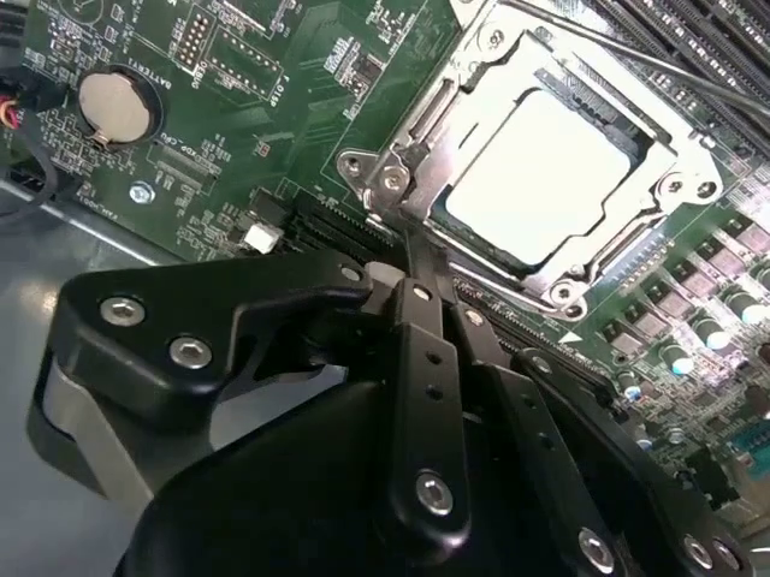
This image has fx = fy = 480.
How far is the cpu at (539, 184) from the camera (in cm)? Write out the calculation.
Actual size ≈ 4.4 cm
Endpoints: (493, 244), (588, 122)
Size in the image = sqrt((588 - 493)^2 + (244 - 122)^2) = 155 px
Depth = focal length * actual size / size in the image = 480 * 4.4 / 155 = 13.6 cm
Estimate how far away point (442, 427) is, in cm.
7.6
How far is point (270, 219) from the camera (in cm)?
14.3
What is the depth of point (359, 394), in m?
0.08
